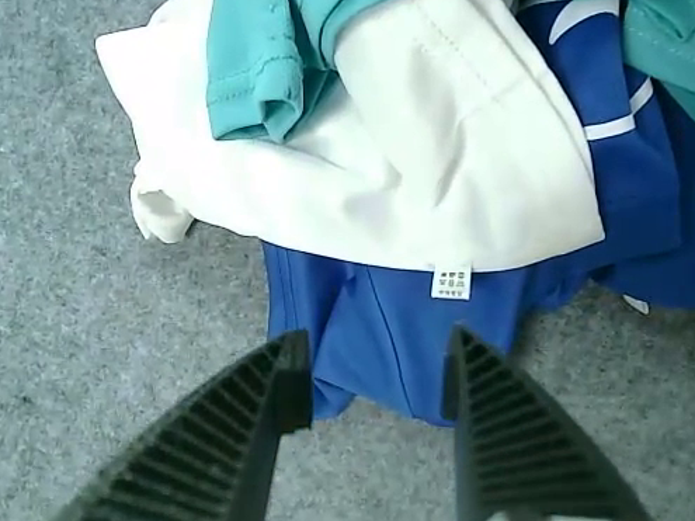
> Is pixel x=496, y=16 located more distant from the camera compared to pixel x=396, y=256?
nope
> Is pixel x=27, y=266 located more distant from the camera compared to pixel x=309, y=76?
yep
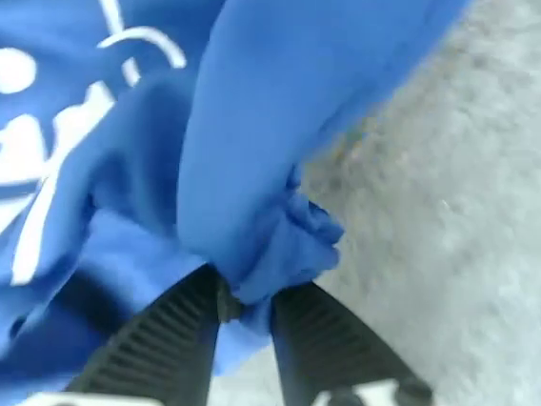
> Is pixel x=46, y=136 located more distant from the camera compared to pixel x=358, y=384?
yep
> Is pixel x=116, y=48 located more distant from the camera compared to pixel x=430, y=175?
nope
